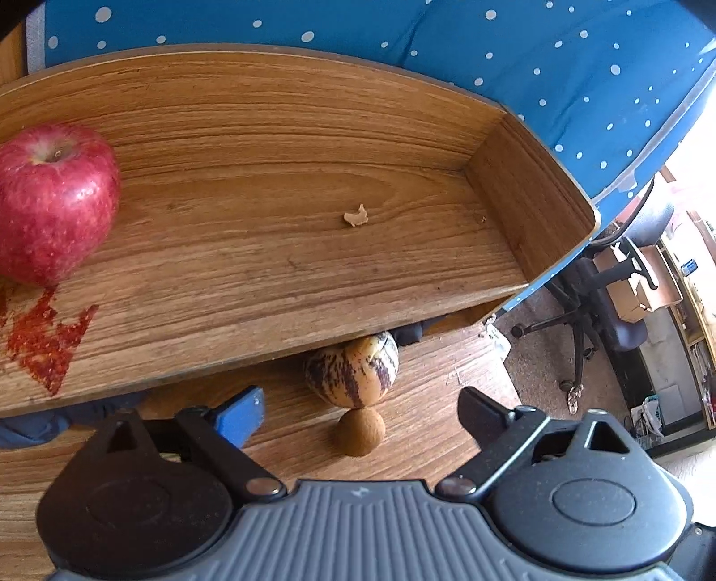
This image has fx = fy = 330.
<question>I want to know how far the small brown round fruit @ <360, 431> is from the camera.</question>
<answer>Approximately 17.0 cm</answer>
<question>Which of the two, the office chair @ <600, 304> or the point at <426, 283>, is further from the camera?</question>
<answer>The office chair @ <600, 304></answer>
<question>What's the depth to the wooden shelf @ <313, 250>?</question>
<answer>Approximately 15.4 cm</answer>
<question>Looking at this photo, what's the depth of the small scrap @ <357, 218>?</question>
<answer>Approximately 17.1 cm</answer>
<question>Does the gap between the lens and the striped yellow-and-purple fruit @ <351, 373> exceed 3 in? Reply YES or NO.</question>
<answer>YES</answer>
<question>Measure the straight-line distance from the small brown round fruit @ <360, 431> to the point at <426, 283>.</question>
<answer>Approximately 8.7 cm</answer>
